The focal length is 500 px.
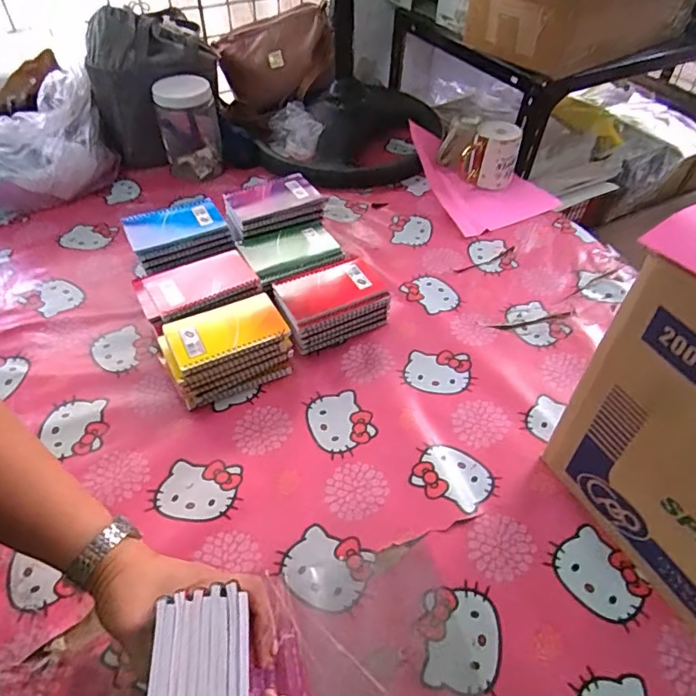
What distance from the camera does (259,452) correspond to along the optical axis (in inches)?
22.35

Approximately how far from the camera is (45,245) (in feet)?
2.650

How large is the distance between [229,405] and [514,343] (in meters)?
0.383

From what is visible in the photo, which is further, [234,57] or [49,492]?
[234,57]

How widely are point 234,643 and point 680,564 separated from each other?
14.36 inches

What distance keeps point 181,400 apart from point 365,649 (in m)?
0.341

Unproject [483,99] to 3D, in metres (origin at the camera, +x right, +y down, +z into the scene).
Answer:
(0.373, -0.687, 1.392)

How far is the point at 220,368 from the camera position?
58.4cm

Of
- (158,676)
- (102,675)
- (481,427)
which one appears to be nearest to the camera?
(158,676)

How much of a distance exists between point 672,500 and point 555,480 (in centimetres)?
14.7

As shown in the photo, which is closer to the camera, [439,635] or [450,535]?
[439,635]

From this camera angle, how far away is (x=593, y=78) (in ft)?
2.952

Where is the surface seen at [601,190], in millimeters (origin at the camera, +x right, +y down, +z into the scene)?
(540, -337, 1075)

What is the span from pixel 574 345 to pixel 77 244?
763 mm

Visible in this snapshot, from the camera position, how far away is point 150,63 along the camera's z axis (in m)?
0.849

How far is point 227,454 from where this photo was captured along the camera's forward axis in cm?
56.4

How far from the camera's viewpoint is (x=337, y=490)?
53.6 cm

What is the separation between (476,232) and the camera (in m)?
0.830

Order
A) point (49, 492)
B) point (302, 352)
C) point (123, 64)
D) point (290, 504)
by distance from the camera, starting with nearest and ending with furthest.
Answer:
1. point (49, 492)
2. point (290, 504)
3. point (302, 352)
4. point (123, 64)

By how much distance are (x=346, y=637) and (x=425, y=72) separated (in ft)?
4.425

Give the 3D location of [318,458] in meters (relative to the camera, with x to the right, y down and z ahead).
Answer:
(-0.033, 0.123, 0.561)

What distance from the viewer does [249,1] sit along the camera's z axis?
1013mm

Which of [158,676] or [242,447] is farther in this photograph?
[242,447]
